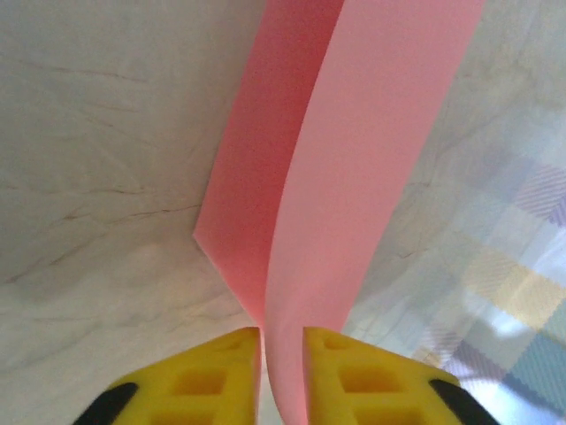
Input: Which is farther out, the spot at x=52, y=106 or the spot at x=414, y=34?
Output: the spot at x=414, y=34
Input: Depth of the spot at x=101, y=341 from the viewer?
Output: 10.1 cm
Input: What's the camera depth reading for the spot at x=454, y=133?
Output: 18.1 cm
Input: I'd like the distance from the camera to the spot at x=554, y=208.
Output: 52.3 cm
Input: The spot at x=18, y=358 is how far from the camera?
Output: 8.7 cm
